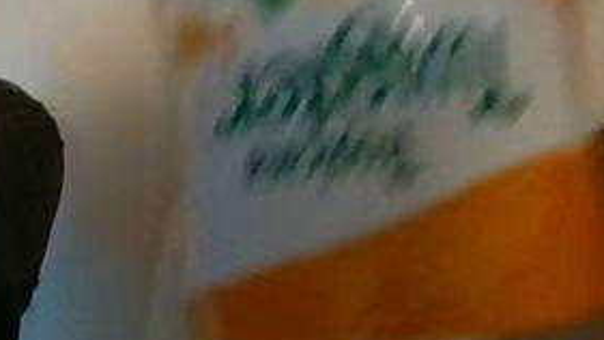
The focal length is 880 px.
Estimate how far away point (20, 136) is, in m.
0.088
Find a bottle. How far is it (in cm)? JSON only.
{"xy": [413, 222], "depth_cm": 8.4}
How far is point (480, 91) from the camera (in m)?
0.086
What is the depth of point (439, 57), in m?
0.085
